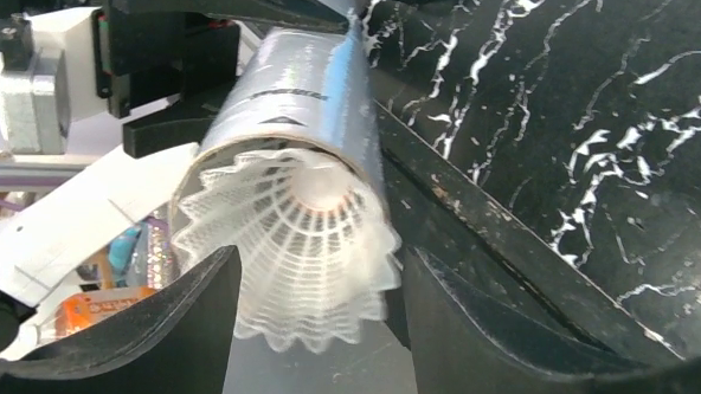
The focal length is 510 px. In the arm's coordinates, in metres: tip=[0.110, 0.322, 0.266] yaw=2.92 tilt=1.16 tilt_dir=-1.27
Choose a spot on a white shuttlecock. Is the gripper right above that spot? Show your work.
White shuttlecock: at (285, 206)
Where the gripper would land: (351, 257)
Error right in the picture ~ -0.017 m
Error up in the picture ~ 0.016 m
Picture right, in the arm's axes = (cos(yaw), sin(yaw)) = (cos(2.92), sin(2.92)) = (-0.976, 0.220)
Picture up, in the arm's axes = (-sin(yaw), cos(yaw)) = (-0.220, -0.976)
Move = error right * picture right + error up * picture up = -0.017 * (-0.976, 0.220) + 0.016 * (-0.220, -0.976) = (0.013, -0.019) m
Goal = tip + move = (0.110, 0.322) + (0.013, -0.019) = (0.123, 0.303) m
Length of the move = sqrt(0.013**2 + (-0.019)**2) = 0.023 m
Lined up (within 0.02 m)? 0.023 >= 0.02, so no
